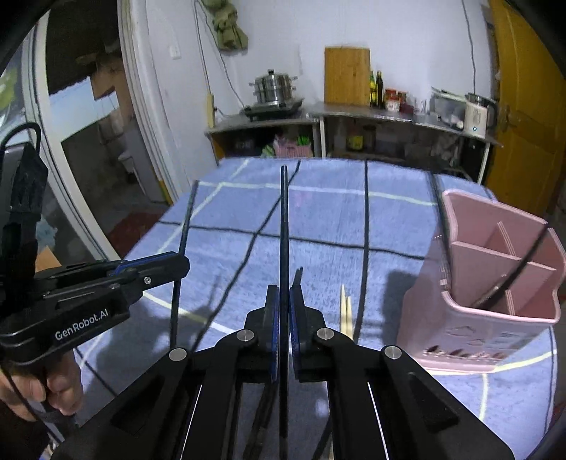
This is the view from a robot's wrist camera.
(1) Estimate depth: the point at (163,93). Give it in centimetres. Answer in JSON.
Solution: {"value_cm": 86.4}
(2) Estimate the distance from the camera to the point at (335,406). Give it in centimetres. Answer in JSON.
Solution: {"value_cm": 5.0}
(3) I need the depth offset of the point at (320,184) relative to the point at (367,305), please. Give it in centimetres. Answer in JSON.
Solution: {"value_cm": 20.9}
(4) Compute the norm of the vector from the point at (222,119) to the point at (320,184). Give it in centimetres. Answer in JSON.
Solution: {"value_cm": 125.7}
